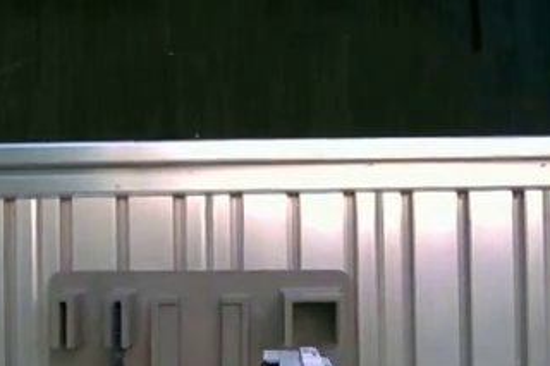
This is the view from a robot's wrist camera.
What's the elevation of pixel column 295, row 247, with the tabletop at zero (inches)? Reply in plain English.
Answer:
It's 0.0 inches up.
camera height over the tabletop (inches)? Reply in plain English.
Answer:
The camera is at 18.7 inches.
